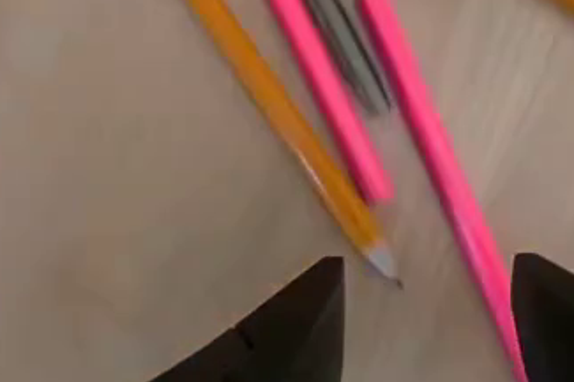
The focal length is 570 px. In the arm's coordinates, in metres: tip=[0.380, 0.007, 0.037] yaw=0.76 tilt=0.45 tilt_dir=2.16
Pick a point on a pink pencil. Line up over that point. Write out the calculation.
Pink pencil: at (336, 105)
Spot straight below the gripper: (399, 264)
Offset right in the picture ~ -0.017 m
Offset up in the picture ~ 0.041 m
Picture right, in the arm's axes = (cos(yaw), sin(yaw)) = (cos(0.76), sin(0.76)) = (0.725, 0.689)
Picture up, in the arm's axes = (-sin(yaw), cos(yaw)) = (-0.689, 0.725)
Move = offset right * picture right + offset up * picture up = -0.017 * (0.725, 0.689) + 0.041 * (-0.689, 0.725) = (-0.041, 0.018) m
Goal = tip + move = (0.380, 0.007) + (-0.041, 0.018) = (0.339, 0.025) m
Distance to move = sqrt((-0.041)**2 + 0.018**2) = 0.045 m
Lined up before the move (within 0.02 m)? 0.045 >= 0.02, so no
